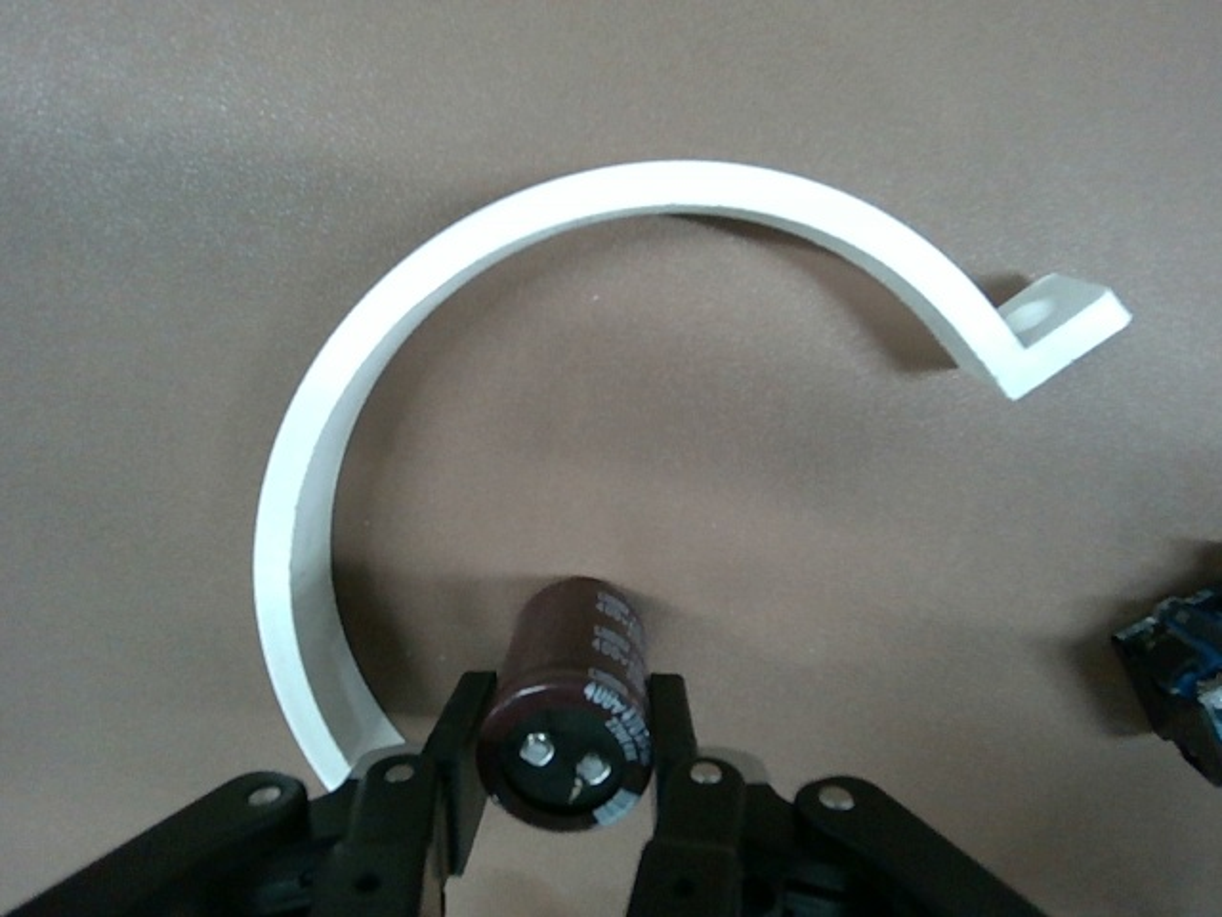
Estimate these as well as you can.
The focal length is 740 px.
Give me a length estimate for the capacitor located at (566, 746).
Approximately 4.9 cm.

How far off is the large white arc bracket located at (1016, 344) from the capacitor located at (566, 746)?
Approximately 10.5 cm.

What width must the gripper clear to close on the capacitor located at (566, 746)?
Approximately 2.7 cm.

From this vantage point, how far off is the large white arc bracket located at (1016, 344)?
Approximately 12.9 cm.

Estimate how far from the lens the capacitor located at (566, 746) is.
Approximately 12.9 cm.

